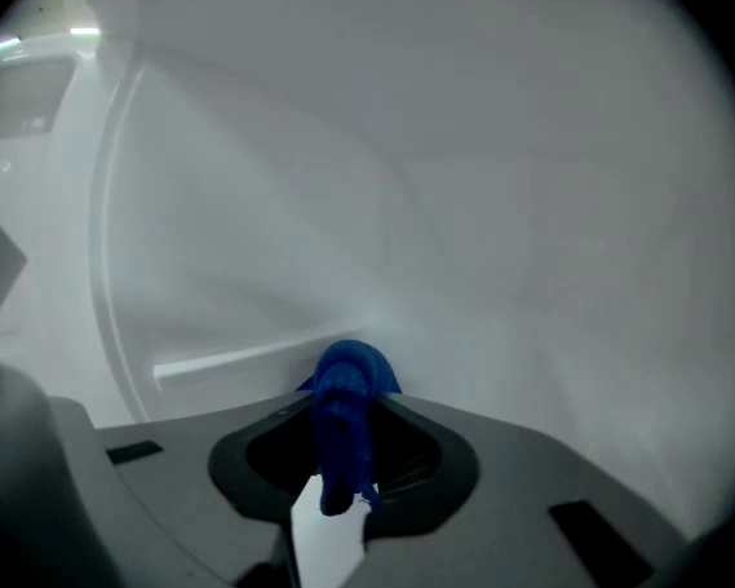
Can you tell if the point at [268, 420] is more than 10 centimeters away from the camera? no
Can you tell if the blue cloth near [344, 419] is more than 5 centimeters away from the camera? yes
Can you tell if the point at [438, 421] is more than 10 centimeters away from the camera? no
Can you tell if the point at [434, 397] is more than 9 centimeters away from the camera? yes
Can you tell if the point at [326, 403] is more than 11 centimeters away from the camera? no
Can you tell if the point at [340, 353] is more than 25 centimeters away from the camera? no
